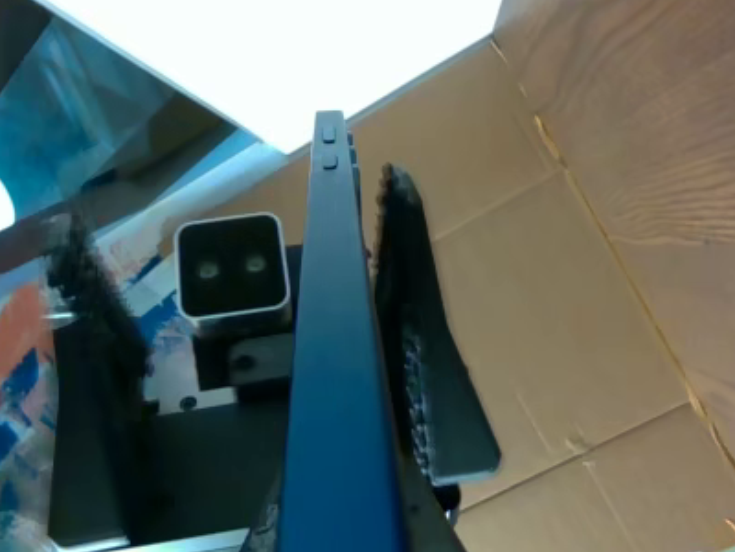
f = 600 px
Pixel [258, 15]: more than 0.2 metres from the lens or not? Write 1 for yes and 0 for no.
1
Is the gap between the camera and pixel [427, 13] smaller than 1 metre? Write 1 for yes and 0 for no.
1
Which is closest to the camera between pixel [0, 543] and pixel [719, 173]? Tell me briefly.
Pixel [719, 173], I think.
Looking at this photo, what's the depth of pixel [236, 402] in m? Roughly is fine. Answer in a sentence.
I'd estimate 0.19 metres.
